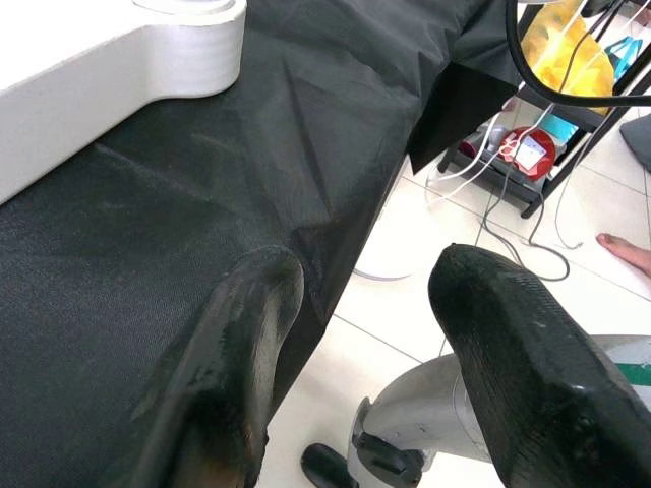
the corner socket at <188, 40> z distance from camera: 16.6 centimeters
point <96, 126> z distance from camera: 15.7 centimeters
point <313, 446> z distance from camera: 76.1 centimeters
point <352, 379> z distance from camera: 83.2 centimeters
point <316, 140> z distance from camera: 19.2 centimeters
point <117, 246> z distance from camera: 13.6 centimeters
